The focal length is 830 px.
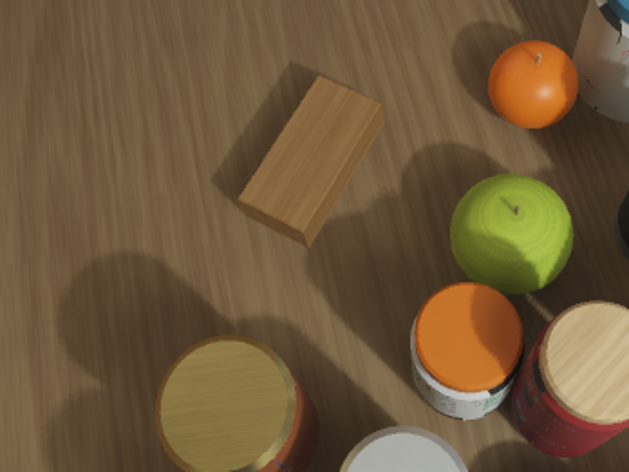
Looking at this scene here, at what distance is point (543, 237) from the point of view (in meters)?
0.49

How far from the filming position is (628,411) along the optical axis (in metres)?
0.38

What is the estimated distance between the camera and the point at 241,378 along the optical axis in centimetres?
43.7

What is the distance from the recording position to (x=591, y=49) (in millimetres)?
532

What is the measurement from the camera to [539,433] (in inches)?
18.24

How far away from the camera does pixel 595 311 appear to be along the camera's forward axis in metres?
0.39

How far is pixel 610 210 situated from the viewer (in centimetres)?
55.7
